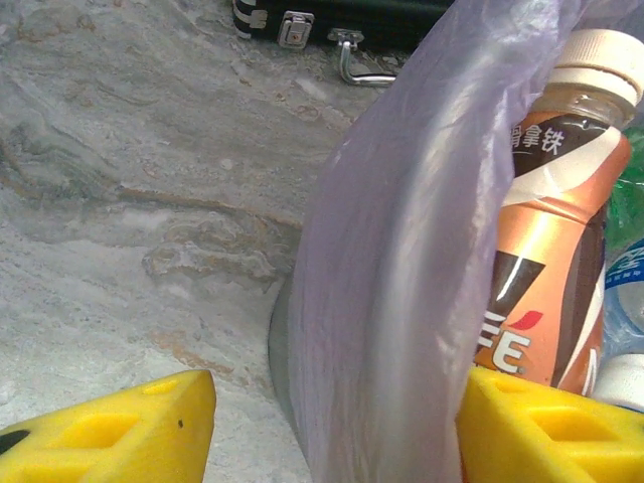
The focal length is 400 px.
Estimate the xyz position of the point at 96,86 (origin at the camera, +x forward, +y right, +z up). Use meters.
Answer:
(0.325, -0.192, 0.130)

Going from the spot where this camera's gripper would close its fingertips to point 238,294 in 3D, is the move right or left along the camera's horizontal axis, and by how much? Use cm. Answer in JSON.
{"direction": "left", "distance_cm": 7.4}

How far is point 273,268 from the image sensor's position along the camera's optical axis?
1.111 feet

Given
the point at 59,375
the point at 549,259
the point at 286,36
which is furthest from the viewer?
the point at 286,36

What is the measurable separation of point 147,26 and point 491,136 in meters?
0.38

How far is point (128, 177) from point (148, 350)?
0.456 feet

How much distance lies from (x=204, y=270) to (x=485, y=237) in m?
0.29

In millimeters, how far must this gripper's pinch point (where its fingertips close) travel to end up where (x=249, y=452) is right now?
258

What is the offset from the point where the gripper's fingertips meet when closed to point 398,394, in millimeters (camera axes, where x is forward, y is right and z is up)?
(-26, 11, 9)

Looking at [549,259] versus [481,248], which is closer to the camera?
[481,248]

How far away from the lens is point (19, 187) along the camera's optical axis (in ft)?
0.97

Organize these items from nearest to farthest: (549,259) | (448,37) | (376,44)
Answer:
1. (448,37)
2. (549,259)
3. (376,44)

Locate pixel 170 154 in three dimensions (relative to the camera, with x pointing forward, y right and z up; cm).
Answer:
(33.2, -13.2, 7.4)

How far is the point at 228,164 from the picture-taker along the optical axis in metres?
0.34

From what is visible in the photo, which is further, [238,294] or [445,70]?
[238,294]

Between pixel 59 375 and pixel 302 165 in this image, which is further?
pixel 302 165

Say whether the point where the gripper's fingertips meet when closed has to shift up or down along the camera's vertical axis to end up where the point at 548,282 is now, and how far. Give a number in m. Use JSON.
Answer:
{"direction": "up", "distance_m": 0.025}

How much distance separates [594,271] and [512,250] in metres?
0.02

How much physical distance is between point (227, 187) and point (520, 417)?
12.16 inches

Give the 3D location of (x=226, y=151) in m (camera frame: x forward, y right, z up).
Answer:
(0.346, -0.088, 0.080)

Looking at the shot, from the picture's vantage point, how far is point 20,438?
6.2 centimetres

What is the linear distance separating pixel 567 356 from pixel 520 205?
41 millimetres

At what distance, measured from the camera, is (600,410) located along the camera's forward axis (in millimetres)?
67

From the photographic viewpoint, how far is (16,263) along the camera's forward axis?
286 millimetres

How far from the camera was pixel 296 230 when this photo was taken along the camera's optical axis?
35.1 centimetres

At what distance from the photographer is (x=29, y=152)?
30.2 centimetres

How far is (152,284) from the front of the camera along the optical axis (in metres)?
0.31
